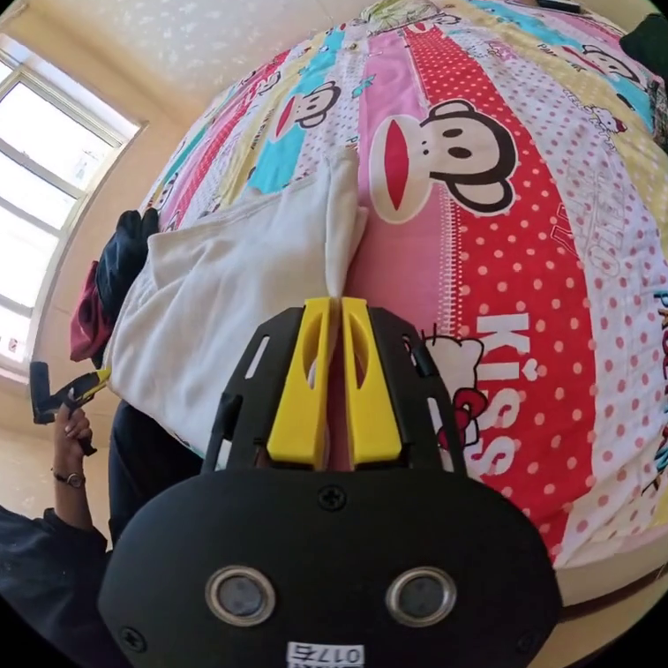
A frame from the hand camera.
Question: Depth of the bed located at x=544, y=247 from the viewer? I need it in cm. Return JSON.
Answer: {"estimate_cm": 14.9}

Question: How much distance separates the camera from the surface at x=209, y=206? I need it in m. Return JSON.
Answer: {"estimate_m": 0.440}

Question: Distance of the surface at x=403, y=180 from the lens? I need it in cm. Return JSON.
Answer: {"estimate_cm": 22.7}

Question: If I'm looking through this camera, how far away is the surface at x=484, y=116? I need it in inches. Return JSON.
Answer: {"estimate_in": 7.6}

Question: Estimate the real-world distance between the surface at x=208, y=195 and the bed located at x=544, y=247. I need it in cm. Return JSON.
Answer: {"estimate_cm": 60.7}

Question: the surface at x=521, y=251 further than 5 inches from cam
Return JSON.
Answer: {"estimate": true}

